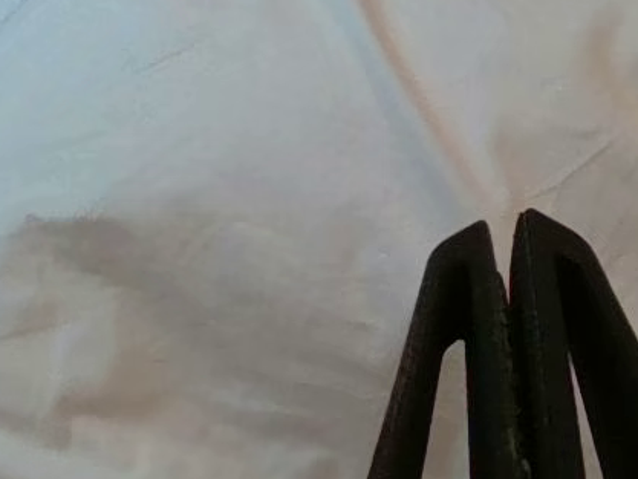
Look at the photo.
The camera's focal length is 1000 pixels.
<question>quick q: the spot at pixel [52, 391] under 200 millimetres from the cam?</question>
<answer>no</answer>
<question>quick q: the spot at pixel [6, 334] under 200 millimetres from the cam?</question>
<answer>no</answer>
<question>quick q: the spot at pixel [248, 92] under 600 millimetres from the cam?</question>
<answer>yes</answer>
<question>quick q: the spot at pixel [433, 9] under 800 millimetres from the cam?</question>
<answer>yes</answer>
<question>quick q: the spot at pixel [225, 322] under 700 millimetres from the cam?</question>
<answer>yes</answer>
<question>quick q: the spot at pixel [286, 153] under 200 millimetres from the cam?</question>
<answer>no</answer>
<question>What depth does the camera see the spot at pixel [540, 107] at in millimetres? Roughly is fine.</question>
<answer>346 millimetres</answer>
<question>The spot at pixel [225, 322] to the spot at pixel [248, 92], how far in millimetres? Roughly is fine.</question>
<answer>85 millimetres</answer>
